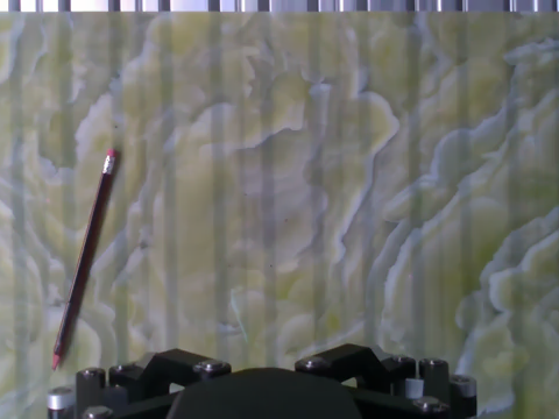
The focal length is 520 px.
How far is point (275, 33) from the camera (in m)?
0.42
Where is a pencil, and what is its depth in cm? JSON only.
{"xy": [107, 175], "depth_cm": 42.0}
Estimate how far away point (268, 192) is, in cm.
42.3
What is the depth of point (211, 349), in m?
0.42
